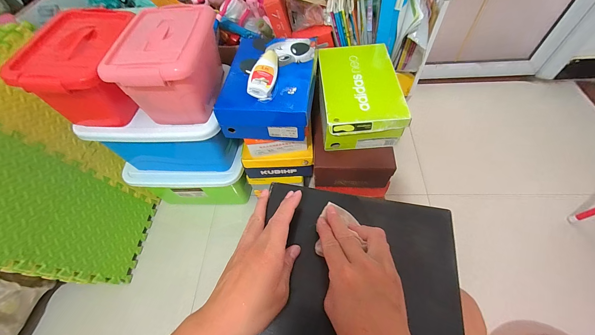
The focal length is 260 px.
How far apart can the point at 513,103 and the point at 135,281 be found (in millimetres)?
1887

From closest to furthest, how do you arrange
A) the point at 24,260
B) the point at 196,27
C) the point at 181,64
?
the point at 181,64 < the point at 196,27 < the point at 24,260

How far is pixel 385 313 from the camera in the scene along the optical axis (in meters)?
0.219

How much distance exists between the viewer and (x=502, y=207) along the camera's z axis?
0.977 m

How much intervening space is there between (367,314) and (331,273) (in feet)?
0.145

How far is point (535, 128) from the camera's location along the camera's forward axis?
3.909 feet

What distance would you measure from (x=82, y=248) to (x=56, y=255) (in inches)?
2.51

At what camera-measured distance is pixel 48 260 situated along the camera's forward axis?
69.7 cm

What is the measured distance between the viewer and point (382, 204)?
1.069 ft

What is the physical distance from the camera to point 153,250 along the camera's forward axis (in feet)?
3.498

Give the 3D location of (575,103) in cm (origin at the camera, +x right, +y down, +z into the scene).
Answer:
(131.3, -30.3, 120.6)

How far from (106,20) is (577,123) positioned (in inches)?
71.04

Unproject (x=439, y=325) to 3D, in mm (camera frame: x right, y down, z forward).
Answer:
(148, 164, 265)

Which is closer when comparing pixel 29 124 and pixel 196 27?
pixel 196 27

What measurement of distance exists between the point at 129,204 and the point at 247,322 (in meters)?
0.879

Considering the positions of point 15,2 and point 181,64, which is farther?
point 15,2

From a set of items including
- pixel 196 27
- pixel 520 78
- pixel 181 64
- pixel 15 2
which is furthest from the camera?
pixel 520 78

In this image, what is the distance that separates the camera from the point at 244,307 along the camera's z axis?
9.25 inches

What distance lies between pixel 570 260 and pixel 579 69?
38.01 inches

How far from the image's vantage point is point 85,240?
0.777 metres

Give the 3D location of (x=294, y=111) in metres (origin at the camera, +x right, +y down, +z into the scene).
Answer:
(-0.006, -0.123, 0.557)

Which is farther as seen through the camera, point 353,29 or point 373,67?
point 353,29

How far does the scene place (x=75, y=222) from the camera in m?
0.759
